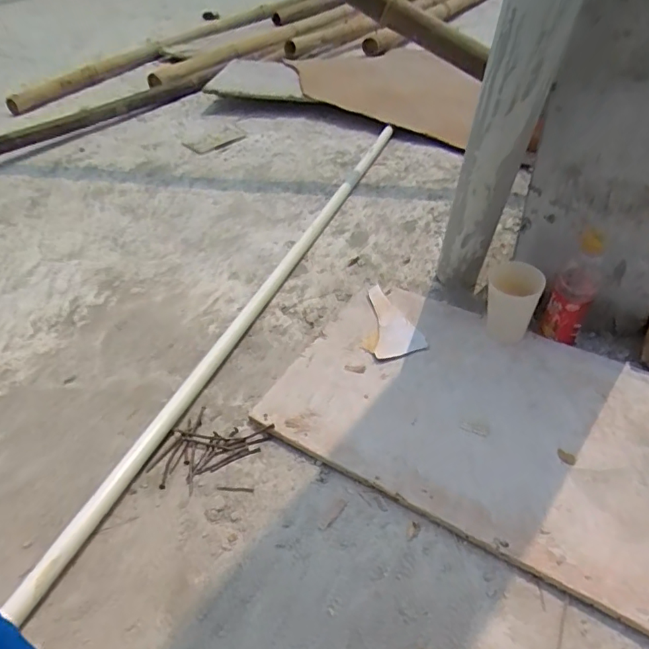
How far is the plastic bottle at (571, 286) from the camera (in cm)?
74.2
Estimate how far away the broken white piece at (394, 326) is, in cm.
82.0
